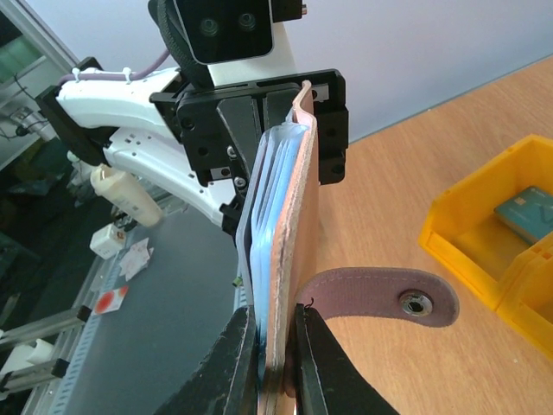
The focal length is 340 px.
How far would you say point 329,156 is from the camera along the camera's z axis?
0.22 metres

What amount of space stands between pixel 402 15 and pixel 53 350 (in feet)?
3.12

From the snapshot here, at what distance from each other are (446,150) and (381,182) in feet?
0.38

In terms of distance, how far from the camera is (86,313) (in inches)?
28.42

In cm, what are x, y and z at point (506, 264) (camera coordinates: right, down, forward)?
(26.7, 6.8, 38.6)

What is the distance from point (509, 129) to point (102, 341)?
799 mm

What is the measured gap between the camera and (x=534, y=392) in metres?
0.30

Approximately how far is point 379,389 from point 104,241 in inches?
27.35

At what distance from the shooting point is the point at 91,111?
408mm

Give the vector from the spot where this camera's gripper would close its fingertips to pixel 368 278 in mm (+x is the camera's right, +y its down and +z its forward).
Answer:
(30, -10, 15)

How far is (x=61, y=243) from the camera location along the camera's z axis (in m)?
3.29

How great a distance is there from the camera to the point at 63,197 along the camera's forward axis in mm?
4225

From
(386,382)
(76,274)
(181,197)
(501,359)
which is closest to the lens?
(501,359)

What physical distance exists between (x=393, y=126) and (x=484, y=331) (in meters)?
0.42

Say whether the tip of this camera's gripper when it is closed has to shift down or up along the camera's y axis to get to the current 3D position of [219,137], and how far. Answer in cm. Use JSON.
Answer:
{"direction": "up", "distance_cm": 7.5}

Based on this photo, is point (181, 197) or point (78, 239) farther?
point (78, 239)

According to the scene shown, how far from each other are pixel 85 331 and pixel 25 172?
15.936 ft

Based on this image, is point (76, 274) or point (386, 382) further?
point (76, 274)

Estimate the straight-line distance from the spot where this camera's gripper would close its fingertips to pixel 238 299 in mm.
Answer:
475

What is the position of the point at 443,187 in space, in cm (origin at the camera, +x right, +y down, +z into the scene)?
(25.3, -2.7, 50.3)

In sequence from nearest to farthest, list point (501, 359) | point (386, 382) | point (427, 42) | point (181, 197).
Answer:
point (501, 359) < point (386, 382) < point (181, 197) < point (427, 42)

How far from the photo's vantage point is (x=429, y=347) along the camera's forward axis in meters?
0.37

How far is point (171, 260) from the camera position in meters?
0.71

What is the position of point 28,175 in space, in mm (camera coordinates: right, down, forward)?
(-3300, -402, 4508)

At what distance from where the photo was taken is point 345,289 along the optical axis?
0.11 meters

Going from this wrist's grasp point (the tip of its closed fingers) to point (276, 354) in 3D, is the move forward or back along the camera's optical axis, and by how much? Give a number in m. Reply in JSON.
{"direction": "back", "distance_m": 0.021}
